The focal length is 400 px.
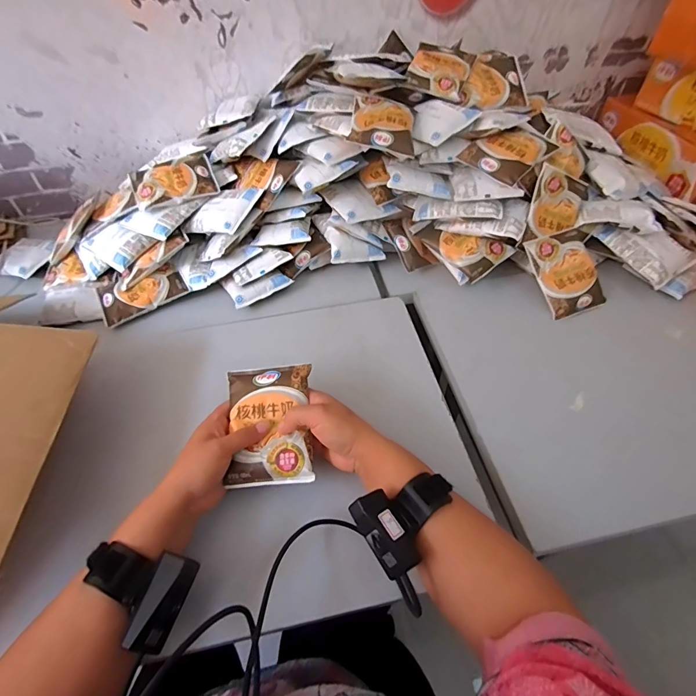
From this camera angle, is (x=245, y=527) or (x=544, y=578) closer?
(x=544, y=578)

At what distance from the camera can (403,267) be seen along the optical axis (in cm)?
67.2

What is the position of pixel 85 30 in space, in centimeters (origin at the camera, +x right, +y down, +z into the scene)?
(-41.9, -50.7, 63.8)

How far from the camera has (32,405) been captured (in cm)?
41.7

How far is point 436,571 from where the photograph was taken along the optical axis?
0.351 metres

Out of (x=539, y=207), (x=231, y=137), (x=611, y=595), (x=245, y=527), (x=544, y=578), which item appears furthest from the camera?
(x=611, y=595)

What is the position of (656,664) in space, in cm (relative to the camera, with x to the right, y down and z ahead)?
(105.6, 108.4, 136.7)

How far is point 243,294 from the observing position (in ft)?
2.039

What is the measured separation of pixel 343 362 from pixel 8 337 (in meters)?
0.393

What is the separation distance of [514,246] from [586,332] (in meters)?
0.167

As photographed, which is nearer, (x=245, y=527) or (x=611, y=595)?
(x=245, y=527)

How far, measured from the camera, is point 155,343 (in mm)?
592

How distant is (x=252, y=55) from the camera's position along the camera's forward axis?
706 millimetres

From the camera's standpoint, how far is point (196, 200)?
0.668 meters

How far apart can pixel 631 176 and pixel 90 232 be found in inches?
35.57

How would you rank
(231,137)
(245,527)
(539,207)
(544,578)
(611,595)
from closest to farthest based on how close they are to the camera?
1. (544,578)
2. (245,527)
3. (539,207)
4. (231,137)
5. (611,595)

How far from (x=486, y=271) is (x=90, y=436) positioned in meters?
0.608

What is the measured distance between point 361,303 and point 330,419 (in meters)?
0.271

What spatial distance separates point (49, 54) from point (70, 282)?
0.374 meters

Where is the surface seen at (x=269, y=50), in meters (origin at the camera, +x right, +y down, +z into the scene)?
(-0.138, -0.526, 0.706)

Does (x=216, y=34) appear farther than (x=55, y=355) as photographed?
Yes

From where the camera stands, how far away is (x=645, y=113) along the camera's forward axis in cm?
84.1

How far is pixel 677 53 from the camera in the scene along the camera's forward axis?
705 millimetres
